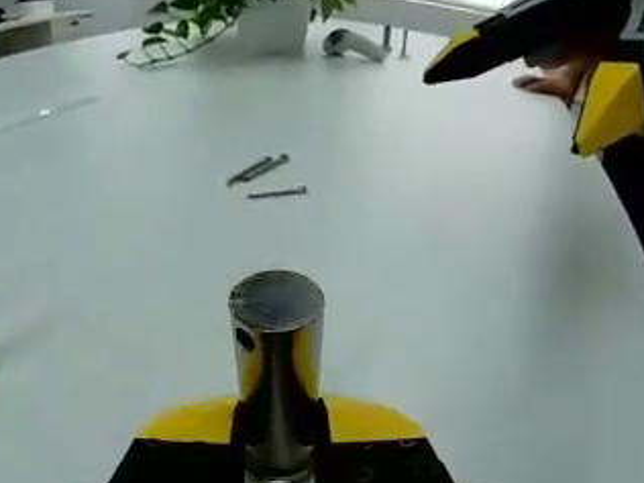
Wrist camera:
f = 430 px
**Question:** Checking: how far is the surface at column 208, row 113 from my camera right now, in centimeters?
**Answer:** About 40.6 cm

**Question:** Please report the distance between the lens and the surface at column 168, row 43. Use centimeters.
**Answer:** About 76.4 cm

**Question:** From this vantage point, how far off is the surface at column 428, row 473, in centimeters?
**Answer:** About 7.4 cm

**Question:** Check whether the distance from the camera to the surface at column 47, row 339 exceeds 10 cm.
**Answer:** Yes

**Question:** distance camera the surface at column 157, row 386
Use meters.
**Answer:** About 0.140 m

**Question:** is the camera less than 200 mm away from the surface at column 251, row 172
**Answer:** No

